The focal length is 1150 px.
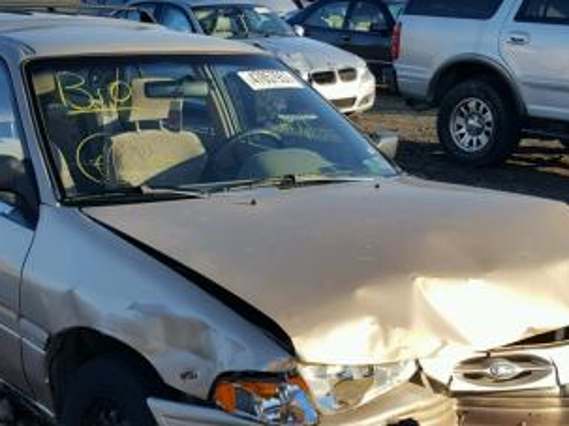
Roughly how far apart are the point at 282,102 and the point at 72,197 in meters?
1.27

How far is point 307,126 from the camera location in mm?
4972

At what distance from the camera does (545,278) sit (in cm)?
378

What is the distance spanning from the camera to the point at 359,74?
1343 cm

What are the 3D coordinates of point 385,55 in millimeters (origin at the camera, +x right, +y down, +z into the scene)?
(1464, -2289, 16957)

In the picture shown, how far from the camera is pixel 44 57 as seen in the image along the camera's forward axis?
4.55 m

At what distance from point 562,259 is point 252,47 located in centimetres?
203

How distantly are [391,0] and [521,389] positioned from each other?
48.5 feet

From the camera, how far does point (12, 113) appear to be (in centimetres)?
444

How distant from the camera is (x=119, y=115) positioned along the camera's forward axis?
456 cm

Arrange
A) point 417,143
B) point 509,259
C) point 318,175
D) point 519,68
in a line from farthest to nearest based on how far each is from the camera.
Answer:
1. point 417,143
2. point 519,68
3. point 318,175
4. point 509,259

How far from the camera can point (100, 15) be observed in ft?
19.9

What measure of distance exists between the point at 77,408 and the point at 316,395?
96cm

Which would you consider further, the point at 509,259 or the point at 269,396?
the point at 509,259

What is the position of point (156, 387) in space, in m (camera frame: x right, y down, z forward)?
(-0.39, 0.53, 3.48)

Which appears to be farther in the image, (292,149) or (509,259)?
(292,149)

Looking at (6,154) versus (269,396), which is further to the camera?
(6,154)

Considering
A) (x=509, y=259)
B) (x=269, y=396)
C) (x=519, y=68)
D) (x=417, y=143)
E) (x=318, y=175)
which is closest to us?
(x=269, y=396)

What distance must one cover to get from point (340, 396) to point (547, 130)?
811 cm

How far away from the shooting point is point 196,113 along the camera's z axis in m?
4.79

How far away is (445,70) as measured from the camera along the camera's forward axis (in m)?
11.6

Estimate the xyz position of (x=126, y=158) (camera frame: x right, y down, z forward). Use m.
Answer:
(-0.60, -0.21, 4.40)

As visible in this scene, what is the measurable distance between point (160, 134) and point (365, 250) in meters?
1.23
